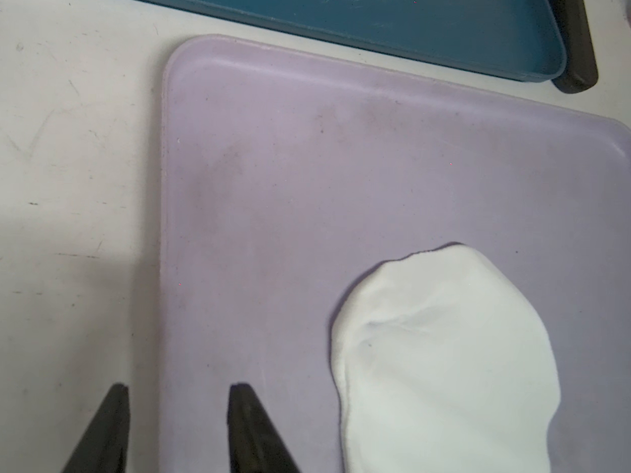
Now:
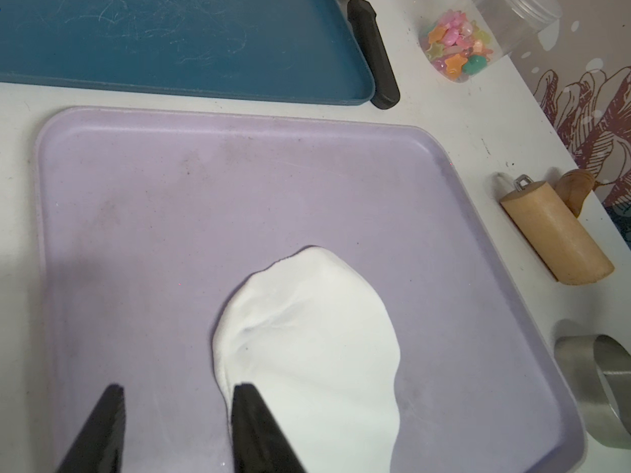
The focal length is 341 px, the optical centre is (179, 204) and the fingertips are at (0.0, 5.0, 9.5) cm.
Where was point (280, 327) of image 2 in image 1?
[412, 330]
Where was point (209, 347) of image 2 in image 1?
[327, 334]
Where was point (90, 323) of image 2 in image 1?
[202, 277]
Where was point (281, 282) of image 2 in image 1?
[418, 278]
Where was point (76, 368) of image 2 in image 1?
[184, 322]
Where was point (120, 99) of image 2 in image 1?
[256, 34]
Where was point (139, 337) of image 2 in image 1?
[252, 304]
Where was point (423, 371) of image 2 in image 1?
[584, 424]
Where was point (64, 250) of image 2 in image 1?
[181, 192]
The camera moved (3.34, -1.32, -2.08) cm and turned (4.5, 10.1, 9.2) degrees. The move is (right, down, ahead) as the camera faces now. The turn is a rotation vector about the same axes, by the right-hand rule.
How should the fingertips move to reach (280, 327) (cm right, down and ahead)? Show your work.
In image 1: (412, 330)
Lens distortion: small
With the camera's turn undone = (412, 330) rotated by (-4.5, -10.1, -9.2) degrees = (355, 315)
Parallax in x = 355 − 280 = 75 px
Pixels from centre = 355 − 179 = 176 px
Depth = (focal length × move right − pixels from centre × move ahead) / parallax = (341 × 3.34 − 176 × (-2.08)) / 75 = (1138.94 − (-366.08)) / 75 = 1505.02 / 75 = 20.1 cm
Right of the camera ≈ 6.0 cm
Down from the camera ≈ 6.8 cm
From the fingertips = (right, down, depth) − fingertips = (6.0, 6.8, 20.1) − (0.0, 5.0, 9.5) = (6.0, 1.8, 10.6) cm
If I closed now, would that point be between the fingertips? no
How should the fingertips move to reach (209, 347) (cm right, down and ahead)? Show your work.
In image 1: (327, 334)
Lens distortion: small
With the camera's turn undone = (327, 334) rotated by (-4.5, -10.1, -9.2) degrees = (283, 336)
Parallax in x = 283 − 209 = 74 px
Pixels from centre = 283 − 179 = 104 px
Depth = (focal length × move right − pixels from centre × move ahead) / parallax = (341 × 3.34 − 104 × (-2.08)) / 74 = (1138.94 − (-216.32)) / 74 = 1355.26 / 74 = 18.3 cm
Right of the camera ≈ 1.7 cm
Down from the camera ≈ 7.3 cm
From the fingertips = (right, down, depth) − fingertips = (1.7, 7.3, 18.3) − (0.0, 5.0, 9.5) = (1.7, 2.3, 8.8) cm
If I closed now, would that point be between the fingertips? no
